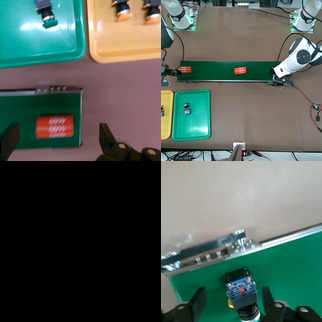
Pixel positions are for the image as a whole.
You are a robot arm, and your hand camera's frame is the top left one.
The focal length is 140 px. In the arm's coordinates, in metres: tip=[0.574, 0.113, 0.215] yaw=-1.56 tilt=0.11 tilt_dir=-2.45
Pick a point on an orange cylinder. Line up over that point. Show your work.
Orange cylinder: pixel (54, 126)
Spot straight below the gripper: (59, 81)
Error right in the image: about -0.014 m
Error up in the image: about -0.083 m
Image right, in the arm's axes = (cos(yaw), sin(yaw)) = (cos(-1.56), sin(-1.56)) = (0.011, -1.000)
Image up, in the arm's axes = (-sin(yaw), cos(yaw)) = (1.000, 0.011)
Move = error right * image right + error up * image up = -0.014 * (0.011, -1.000) + (-0.083) * (1.000, 0.011) = (-0.083, 0.013) m
New position = tip + move = (0.574, 0.113) + (-0.083, 0.013) = (0.491, 0.126) m
Distance to move = sqrt((-0.083)^2 + 0.013^2) = 0.084 m
Lined up before the move (within 0.02 m)? 0.084 >= 0.02, so no
